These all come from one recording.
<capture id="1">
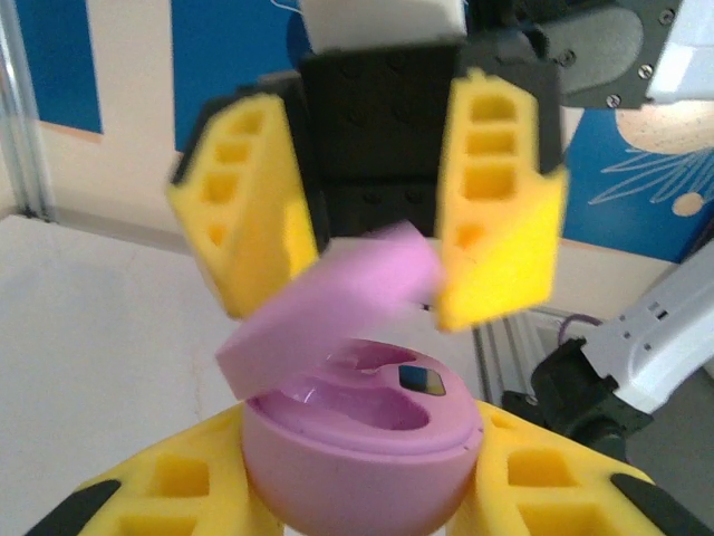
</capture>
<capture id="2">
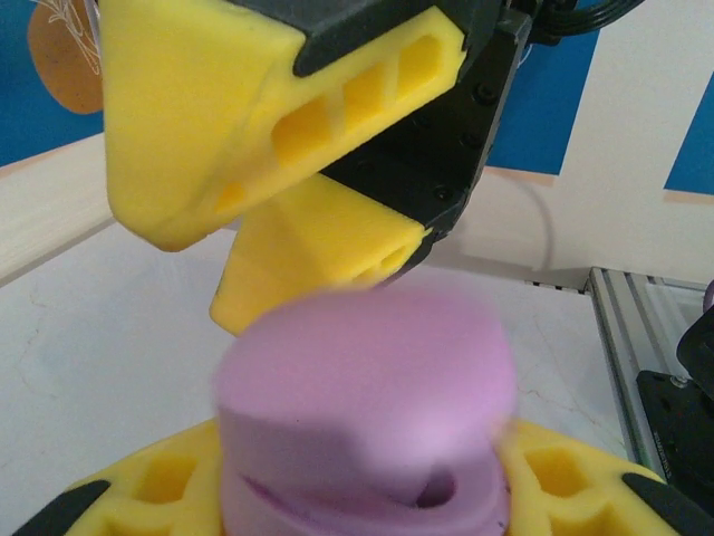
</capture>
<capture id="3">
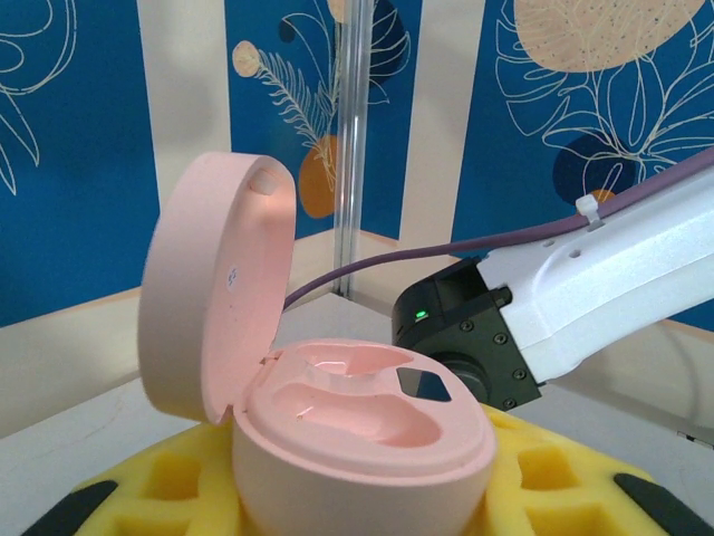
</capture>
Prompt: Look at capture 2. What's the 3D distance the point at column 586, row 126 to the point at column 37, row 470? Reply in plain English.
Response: The segment joining the point at column 586, row 126 and the point at column 37, row 470 has a length of 66 centimetres.

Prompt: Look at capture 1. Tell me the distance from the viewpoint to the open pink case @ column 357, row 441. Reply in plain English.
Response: Relative to the camera, the open pink case @ column 357, row 441 sits at a depth of 6 centimetres.

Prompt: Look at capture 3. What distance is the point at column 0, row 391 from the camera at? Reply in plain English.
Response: From where the picture was taken, the point at column 0, row 391 is about 51 centimetres away.

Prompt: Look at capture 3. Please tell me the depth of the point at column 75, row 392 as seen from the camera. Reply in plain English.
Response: Looking through the camera, the point at column 75, row 392 is about 58 centimetres away.

